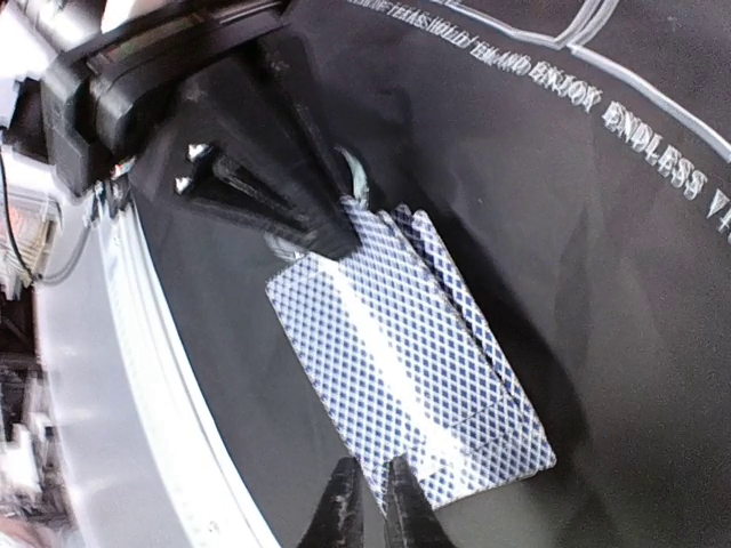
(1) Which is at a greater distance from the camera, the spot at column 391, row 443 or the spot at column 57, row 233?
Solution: The spot at column 57, row 233.
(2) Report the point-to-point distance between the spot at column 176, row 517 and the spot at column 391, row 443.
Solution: 0.23 meters.
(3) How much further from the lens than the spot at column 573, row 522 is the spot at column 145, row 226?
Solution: 0.19 meters.
